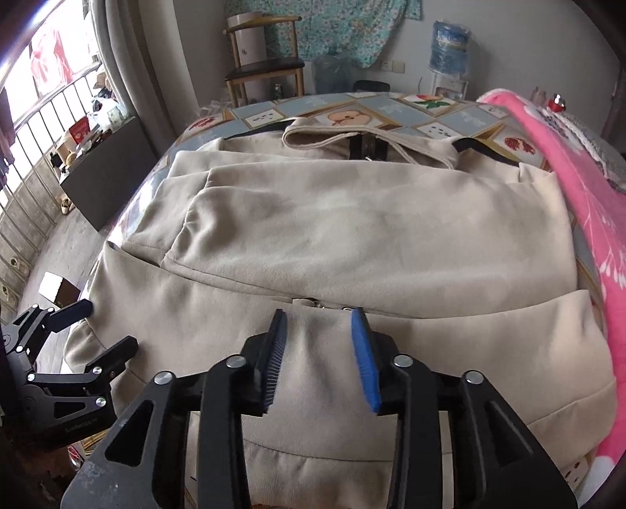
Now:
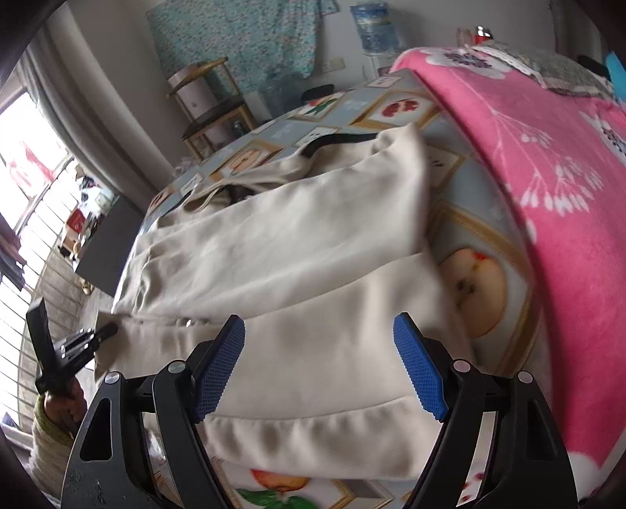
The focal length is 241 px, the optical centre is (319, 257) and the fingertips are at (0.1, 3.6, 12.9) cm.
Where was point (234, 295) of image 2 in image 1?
[408, 282]
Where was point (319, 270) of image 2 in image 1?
[517, 282]
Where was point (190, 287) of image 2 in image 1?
[308, 249]
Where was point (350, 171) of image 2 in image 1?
[509, 188]
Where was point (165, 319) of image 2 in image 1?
[260, 290]
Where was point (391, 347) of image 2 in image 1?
[582, 370]
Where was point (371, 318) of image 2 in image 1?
[562, 338]
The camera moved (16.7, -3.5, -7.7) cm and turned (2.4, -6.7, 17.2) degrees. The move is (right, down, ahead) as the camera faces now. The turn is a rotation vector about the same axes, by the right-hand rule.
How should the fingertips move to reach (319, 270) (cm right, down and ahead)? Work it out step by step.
Same point in image 1: (517, 282)
Lens distortion: too large to triangulate
Estimated depth ~ 19.1 cm
Right of the camera = (x - centre x) * depth / focal length = (319 - 319) * 19.1 / 241 = 0.0 cm
Down from the camera = (y - centre y) * depth / focal length = (270 - 257) * 19.1 / 241 = 1.0 cm
Offset = (right, down, depth) - fingertips = (0.0, 1.0, 19.1) - (0.1, 3.6, 12.9) = (-0.1, -2.6, 6.2) cm
Between the fingers? no
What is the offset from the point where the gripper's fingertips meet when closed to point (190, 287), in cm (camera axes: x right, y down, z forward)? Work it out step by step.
Same point in image 1: (308, 249)
Lens distortion: too large to triangulate
Estimated depth ~ 25.7 cm
Right of the camera ~ -15.3 cm
Down from the camera ~ 3.6 cm
Offset = (right, down, depth) - fingertips = (-15.3, 3.6, 25.7) - (0.1, 3.6, 12.9) = (-15.4, 0.0, 12.8) cm
Between the fingers? no
